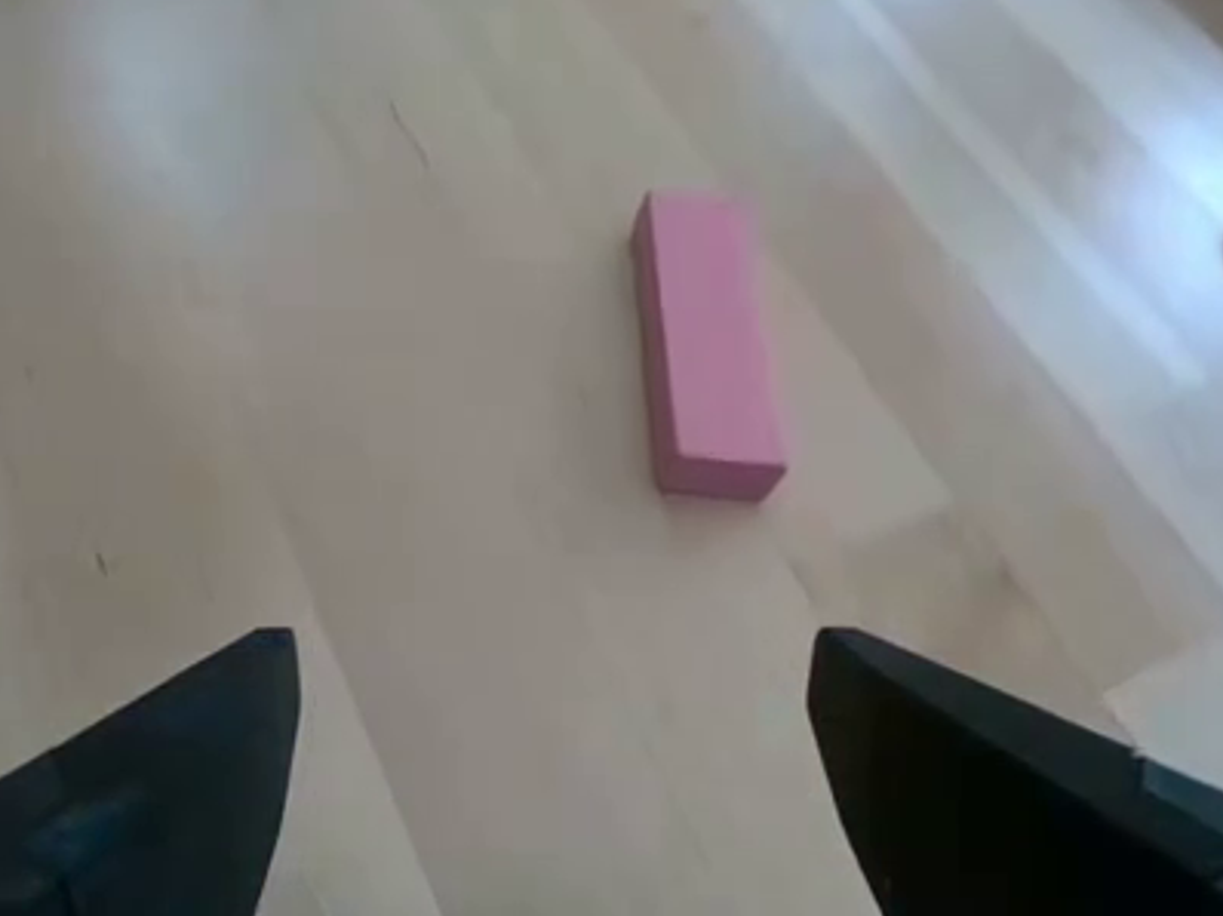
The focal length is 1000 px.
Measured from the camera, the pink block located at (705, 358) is 0.21 metres away.
